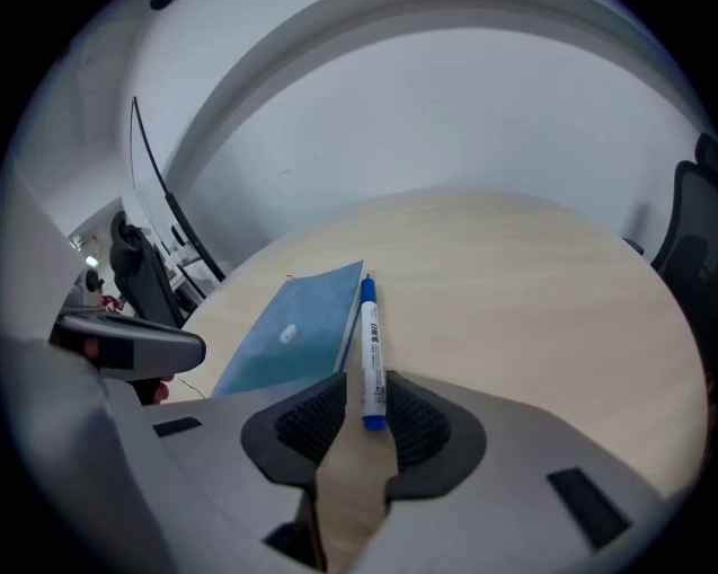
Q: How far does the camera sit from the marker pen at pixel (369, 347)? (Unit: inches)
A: roughly 5.2in
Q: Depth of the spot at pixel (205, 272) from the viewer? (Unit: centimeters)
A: roughly 154.5cm
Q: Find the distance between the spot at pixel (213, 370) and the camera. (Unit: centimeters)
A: roughly 18.2cm
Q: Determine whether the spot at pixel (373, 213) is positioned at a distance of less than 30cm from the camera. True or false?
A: false
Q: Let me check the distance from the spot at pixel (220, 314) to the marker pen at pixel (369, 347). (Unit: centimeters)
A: roughly 35.2cm
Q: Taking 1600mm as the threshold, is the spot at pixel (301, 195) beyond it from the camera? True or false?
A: false
